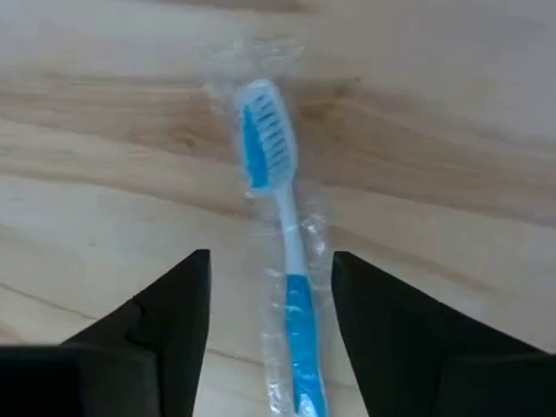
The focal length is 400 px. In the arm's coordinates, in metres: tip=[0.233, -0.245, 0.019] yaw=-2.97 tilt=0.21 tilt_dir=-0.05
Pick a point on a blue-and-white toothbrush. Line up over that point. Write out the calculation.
Blue-and-white toothbrush: at (265, 149)
Spot straight below the gripper: (282, 227)
Gap right in the picture ~ -0.005 m
Gap up in the picture ~ 0.028 m
Picture right, in the arm's axes = (cos(yaw), sin(yaw)) = (cos(-2.97), sin(-2.97)) = (-0.985, -0.171)
Picture up, in the arm's axes = (-sin(yaw), cos(yaw)) = (0.171, -0.985)
Move = gap right * picture right + gap up * picture up = -0.005 * (-0.985, -0.171) + 0.028 * (0.171, -0.985) = (0.010, -0.027) m
New position = tip + move = (0.233, -0.245) + (0.010, -0.027) = (0.243, -0.272) m
Length of the move = sqrt(0.010**2 + (-0.027)**2) = 0.029 m
Lined up already (within 0.02 m)? 0.029 >= 0.02, so no
